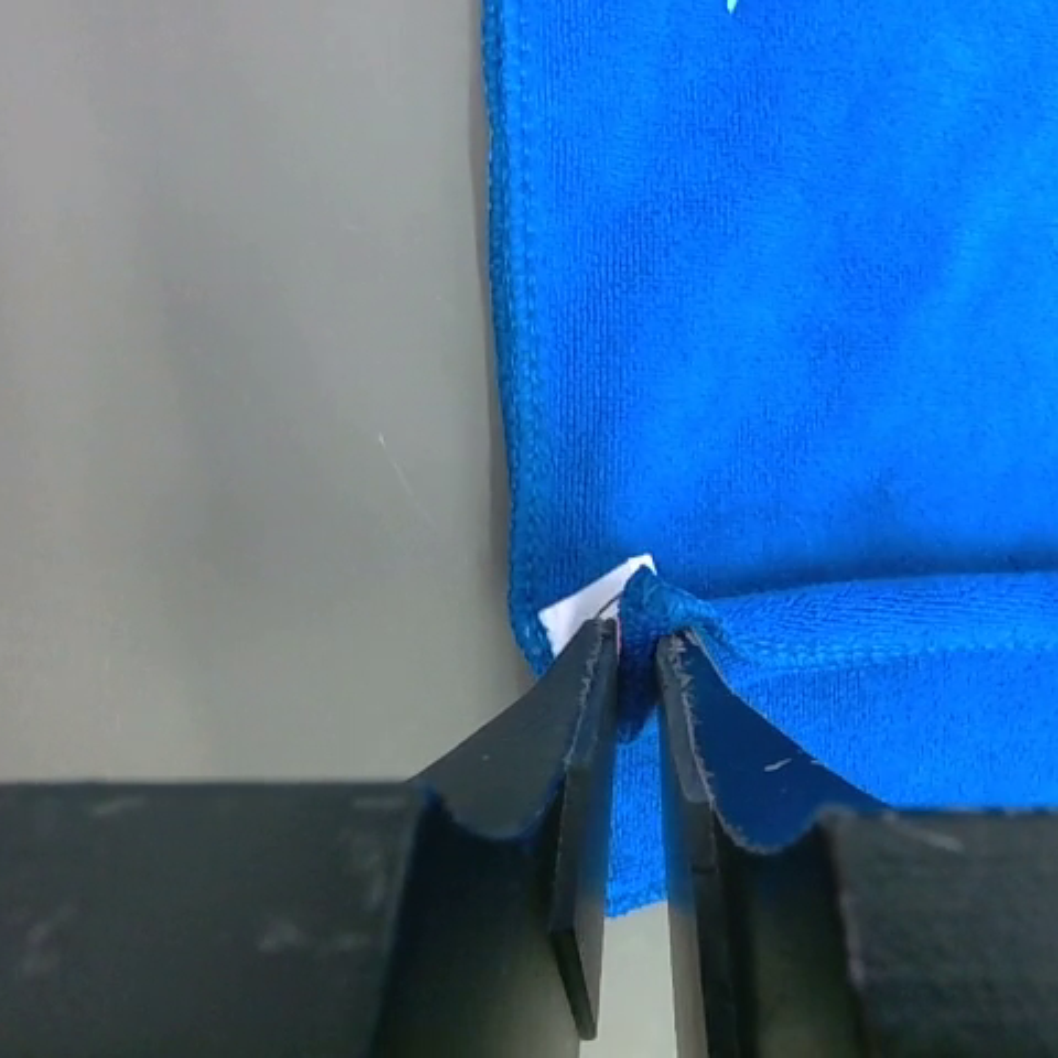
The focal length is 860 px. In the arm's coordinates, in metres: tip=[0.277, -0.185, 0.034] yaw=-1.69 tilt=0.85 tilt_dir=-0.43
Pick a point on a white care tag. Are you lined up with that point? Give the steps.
White care tag: at (576, 611)
Spot straight below the gripper: (633, 641)
Error right in the picture ≈ -0.007 m
Error up in the picture ≈ 0.003 m
Picture right, in the arm's axes = (cos(yaw), sin(yaw)) = (cos(-1.69), sin(-1.69)) = (-0.119, -0.993)
Picture up, in the arm's axes = (-sin(yaw), cos(yaw)) = (0.993, -0.119)
Move = error right × picture right + error up × picture up = -0.007 × (-0.119, -0.993) + 0.003 × (0.993, -0.119) = (0.004, 0.007) m
Target = tip + move = (0.277, -0.185) + (0.004, 0.007) = (0.281, -0.178) m
Length of the move = √(0.004² + 0.007²) = 0.008 m
Lined up (within 0.02 m)? 0.008 < 0.02, so yes
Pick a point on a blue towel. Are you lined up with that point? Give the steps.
Blue towel: at (909, 314)
Spot straight below the gripper: (633, 641)
Error right in the picture ≈ 0.063 m
Error up in the picture ≈ 0.061 m
Picture right, in the arm's axes = (cos(yaw), sin(yaw)) = (cos(-1.69), sin(-1.69)) = (-0.119, -0.993)
Picture up, in the arm's axes = (-sin(yaw), cos(yaw)) = (0.993, -0.119)
Move = error right × picture right + error up × picture up = 0.063 × (-0.119, -0.993) + 0.061 × (0.993, -0.119) = (0.053, -0.070) m
Target = tip + move = (0.277, -0.185) + (0.053, -0.070) = (0.330, -0.255) m
Length of the move = √(0.053² + (-0.070)²) = 0.088 m
Lined up (within 0.02 m)? 0.088 ≥ 0.02, so no
